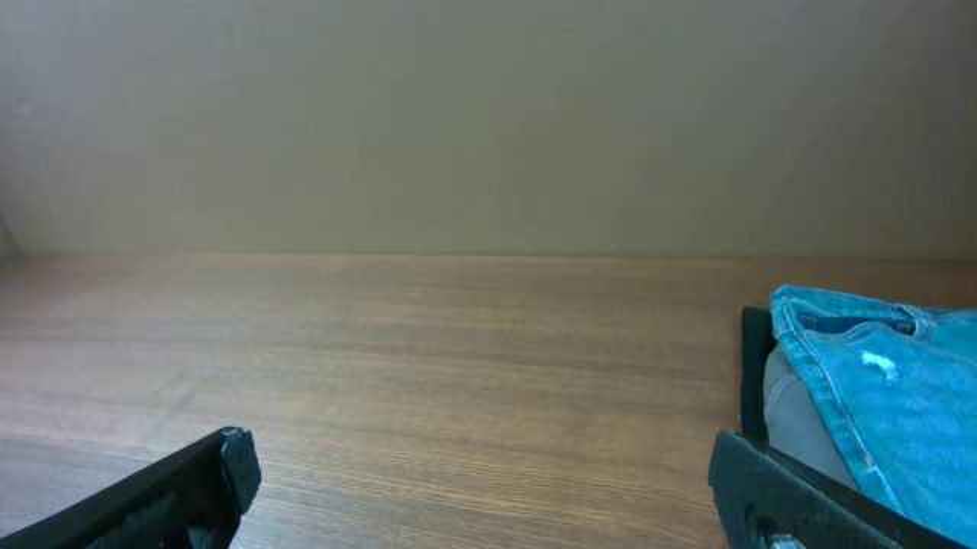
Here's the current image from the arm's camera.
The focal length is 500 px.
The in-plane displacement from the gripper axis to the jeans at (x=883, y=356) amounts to 27.0 cm right and 11.9 cm down.
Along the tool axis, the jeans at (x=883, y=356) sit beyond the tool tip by 21.0 cm.
